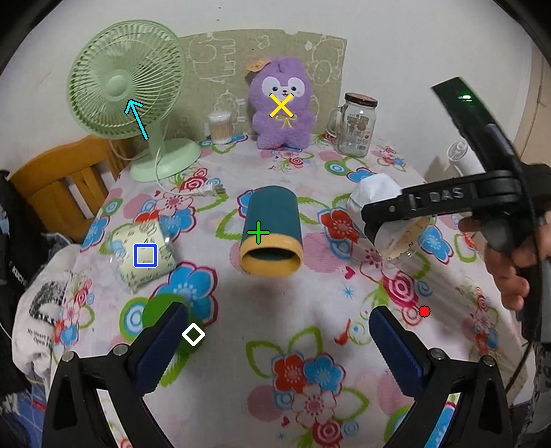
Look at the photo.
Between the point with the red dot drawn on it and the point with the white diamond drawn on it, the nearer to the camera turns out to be the point with the white diamond drawn on it.
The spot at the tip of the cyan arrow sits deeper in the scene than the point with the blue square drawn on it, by 0.046 meters.
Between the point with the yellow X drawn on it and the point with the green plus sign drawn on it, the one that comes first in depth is the point with the green plus sign drawn on it.
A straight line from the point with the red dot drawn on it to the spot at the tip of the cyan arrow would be 0.508 meters long.
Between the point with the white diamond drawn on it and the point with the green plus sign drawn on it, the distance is 0.119 meters.
